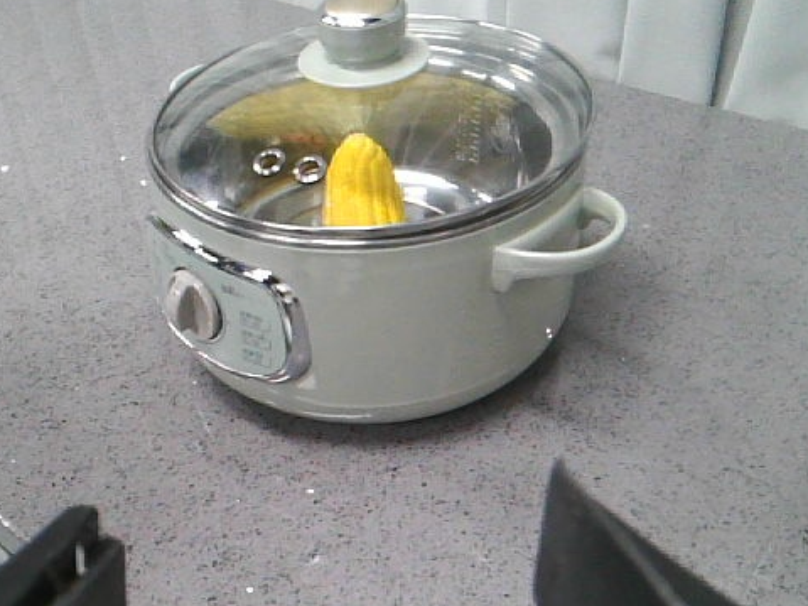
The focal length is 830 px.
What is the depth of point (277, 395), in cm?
43.7
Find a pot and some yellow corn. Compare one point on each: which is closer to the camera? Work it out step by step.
Pot: at (334, 321), depth ~ 39.1 cm
Yellow corn: at (365, 198), depth ~ 47.7 cm
Depths: 39.1 < 47.7
Closer to the camera: pot
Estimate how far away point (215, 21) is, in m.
0.950
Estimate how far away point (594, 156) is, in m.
0.667
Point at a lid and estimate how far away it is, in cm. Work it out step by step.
Location: (341, 81)
Edge pixels: (157, 117), (591, 117)
Size in pixels = 591 - 157 = 434 px
True size ~ 23.4 cm
Depth = focal length * true size / size in pixels = 830 * 23.4 / 434 = 44.8 cm
